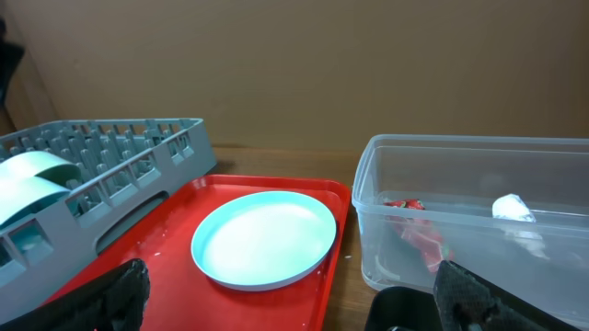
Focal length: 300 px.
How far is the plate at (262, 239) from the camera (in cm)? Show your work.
Real span ≈ 17.9 cm
Edge pixels: (193, 258), (335, 223)
Span in the image = √((335 - 193)² + (258 - 223)²) = 146 px
Distance from the camera = focal length · real span / span in the image = 300 · 17.9 / 146 = 36.8 cm
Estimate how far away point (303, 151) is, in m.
0.657
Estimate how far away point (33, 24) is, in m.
0.779
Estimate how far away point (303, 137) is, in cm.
65.2
